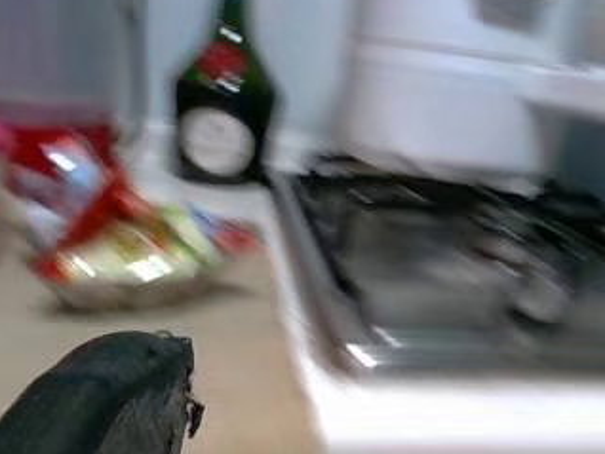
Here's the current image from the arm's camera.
The spot at 408,151 is how far from the camera? Report lengths in cm. Return JSON.

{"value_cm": 58.7}

How far back from the lens is the spot at 18,447? Report lengths in cm. Return JSON.

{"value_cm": 6.8}

From where the camera sits, does the spot at 4,439 lie nearer than the spot at 507,365? Return JSON.

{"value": true}

What's the depth to the spot at 497,137? Report lengths in cm. Return JSON.

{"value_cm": 57.7}

